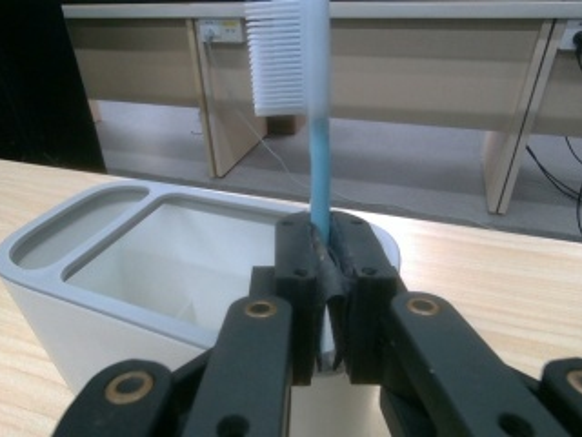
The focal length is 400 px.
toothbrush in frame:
Yes.
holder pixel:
<173, 264>
